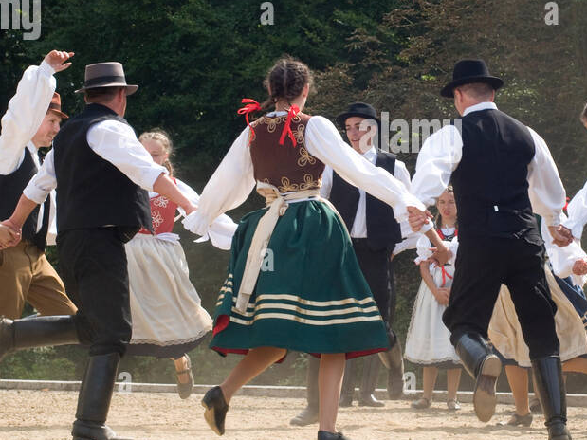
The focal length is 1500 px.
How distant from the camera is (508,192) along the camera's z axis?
769cm

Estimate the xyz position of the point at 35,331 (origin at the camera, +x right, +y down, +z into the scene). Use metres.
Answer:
(-1.35, 0.58, 8.05)

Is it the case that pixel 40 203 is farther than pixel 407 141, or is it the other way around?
pixel 407 141

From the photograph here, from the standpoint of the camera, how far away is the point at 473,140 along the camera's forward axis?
307 inches

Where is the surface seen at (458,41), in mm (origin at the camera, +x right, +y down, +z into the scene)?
(2710, -2942, 24564)

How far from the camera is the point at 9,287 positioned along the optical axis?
363 inches

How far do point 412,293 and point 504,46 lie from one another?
421cm

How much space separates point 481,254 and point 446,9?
1738 centimetres

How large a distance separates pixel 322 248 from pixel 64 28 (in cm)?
2299

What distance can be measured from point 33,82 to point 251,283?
1964mm

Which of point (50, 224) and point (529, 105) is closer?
point (50, 224)

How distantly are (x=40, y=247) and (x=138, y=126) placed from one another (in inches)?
772

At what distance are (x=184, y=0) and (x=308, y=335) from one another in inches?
896

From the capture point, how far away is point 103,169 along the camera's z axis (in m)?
7.57

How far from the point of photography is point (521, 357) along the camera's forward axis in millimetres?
9822

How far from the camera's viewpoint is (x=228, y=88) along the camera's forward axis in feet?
90.2

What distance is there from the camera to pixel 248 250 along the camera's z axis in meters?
7.33

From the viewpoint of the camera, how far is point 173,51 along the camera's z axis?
28.4 m

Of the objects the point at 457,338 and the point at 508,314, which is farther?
the point at 508,314

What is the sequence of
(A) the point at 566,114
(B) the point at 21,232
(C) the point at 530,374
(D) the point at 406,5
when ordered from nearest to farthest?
1. (B) the point at 21,232
2. (C) the point at 530,374
3. (A) the point at 566,114
4. (D) the point at 406,5

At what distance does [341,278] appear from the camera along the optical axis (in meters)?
7.16

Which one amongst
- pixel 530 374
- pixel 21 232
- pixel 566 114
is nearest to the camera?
pixel 21 232

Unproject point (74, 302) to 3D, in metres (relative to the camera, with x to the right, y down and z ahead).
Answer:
(-1.12, 0.42, 7.84)
